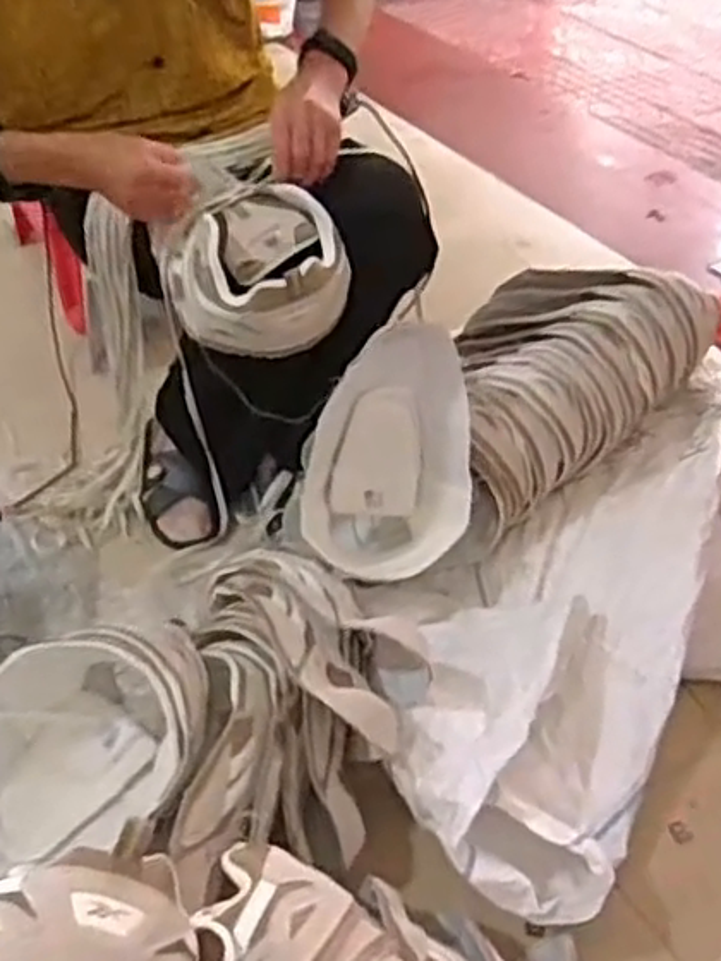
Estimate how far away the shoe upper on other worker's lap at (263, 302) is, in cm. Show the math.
Opposite edges: (159, 270), (351, 271)
Physical size ≈ 18.3 cm
Size in pixels = √((351 − 159)² + (271 − 270)²) = 192 px
Focal length ≈ 1010 px
Depth = focal length × physical size ÷ size in pixels = 1010 × 18.3 ÷ 192 = 96.3 cm
